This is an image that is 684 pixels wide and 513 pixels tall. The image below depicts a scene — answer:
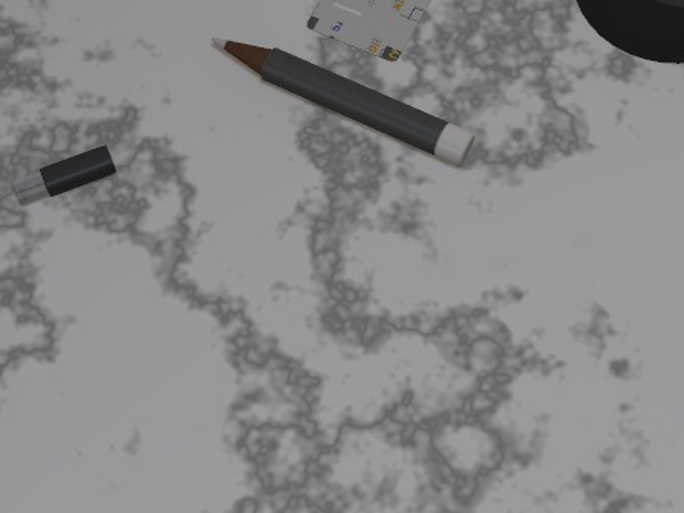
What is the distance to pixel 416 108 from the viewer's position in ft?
2.074

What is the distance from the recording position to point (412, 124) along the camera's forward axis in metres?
0.625

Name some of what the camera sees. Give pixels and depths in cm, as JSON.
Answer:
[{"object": "marker", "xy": [355, 101], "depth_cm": 63.2}, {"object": "plug", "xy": [64, 175], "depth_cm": 62.1}]

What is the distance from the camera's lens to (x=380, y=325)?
0.599m

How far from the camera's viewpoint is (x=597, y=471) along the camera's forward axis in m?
0.568

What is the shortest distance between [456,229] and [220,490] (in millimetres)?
175

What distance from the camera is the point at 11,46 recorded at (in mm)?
668

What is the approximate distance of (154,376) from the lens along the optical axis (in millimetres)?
589

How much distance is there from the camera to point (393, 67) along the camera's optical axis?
25.99 inches

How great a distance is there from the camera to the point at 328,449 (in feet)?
1.880

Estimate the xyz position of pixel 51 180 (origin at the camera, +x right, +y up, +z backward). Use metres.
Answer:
(-0.147, 0.039, -0.620)

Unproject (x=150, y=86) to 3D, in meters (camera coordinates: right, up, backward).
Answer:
(-0.102, 0.091, -0.657)
